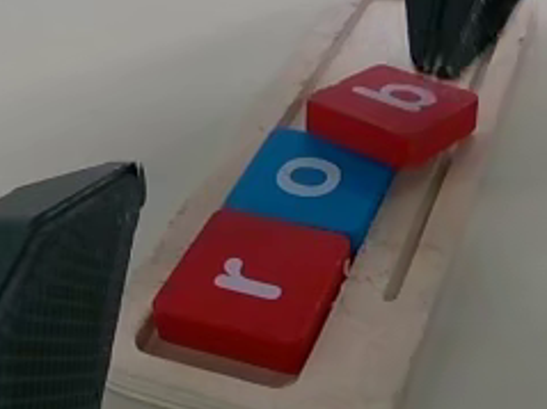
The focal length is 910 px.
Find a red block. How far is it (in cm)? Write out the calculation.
Pixel: (399, 117)
Edges: (321, 92), (462, 139)
Span in pixels = √((462 - 321)² + (139 - 92)²) = 149 px
Real span ≈ 3.7 cm
Distance = focal length · real span / span in pixels = 910 · 3.7 / 149 = 22.6 cm
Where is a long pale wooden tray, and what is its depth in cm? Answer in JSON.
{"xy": [337, 407], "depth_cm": 16.7}
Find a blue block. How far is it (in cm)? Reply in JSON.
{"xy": [303, 179], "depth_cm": 20.8}
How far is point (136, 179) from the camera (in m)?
0.100
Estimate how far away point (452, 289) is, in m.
0.201
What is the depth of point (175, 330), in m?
0.174
